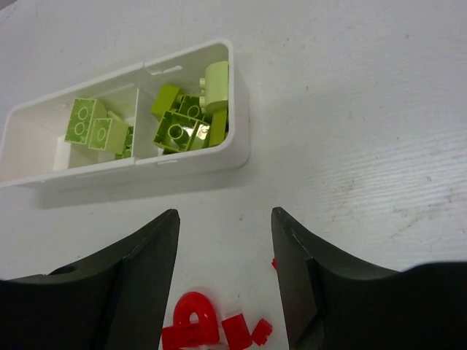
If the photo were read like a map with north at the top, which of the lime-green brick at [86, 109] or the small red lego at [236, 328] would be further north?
the lime-green brick

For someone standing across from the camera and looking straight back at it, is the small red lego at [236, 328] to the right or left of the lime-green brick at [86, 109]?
left

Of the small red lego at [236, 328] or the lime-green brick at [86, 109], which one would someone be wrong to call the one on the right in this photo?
the lime-green brick

